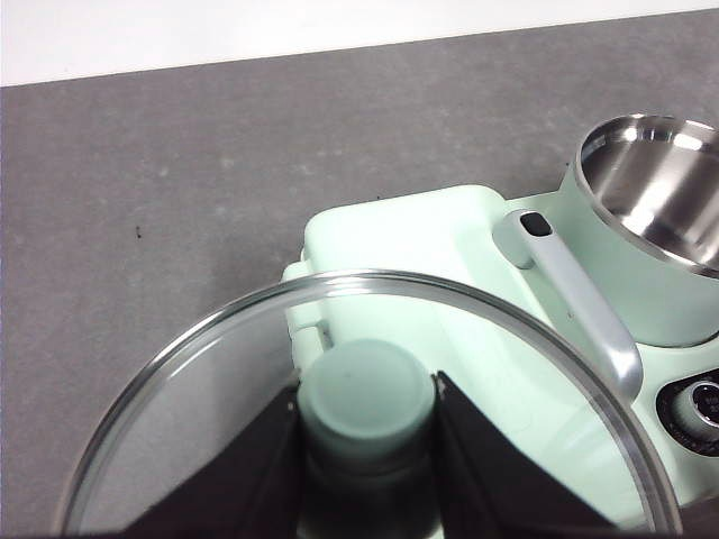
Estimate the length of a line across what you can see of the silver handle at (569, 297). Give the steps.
Actual size ≈ 13.5 cm
Opposite edges: (508, 215), (639, 391)
Size in pixels = √((639 - 508)² + (391 - 215)²) = 219 px
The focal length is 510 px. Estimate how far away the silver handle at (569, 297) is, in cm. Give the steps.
Depth = focal length · actual size / size in pixels = 510 · 13.5 / 219 = 31.4 cm
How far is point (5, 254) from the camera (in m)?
0.454
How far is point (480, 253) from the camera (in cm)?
36.9
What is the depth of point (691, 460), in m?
0.318
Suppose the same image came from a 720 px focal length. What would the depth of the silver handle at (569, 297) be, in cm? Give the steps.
Depth = focal length · actual size / size in pixels = 720 · 13.5 / 219 = 44.4 cm
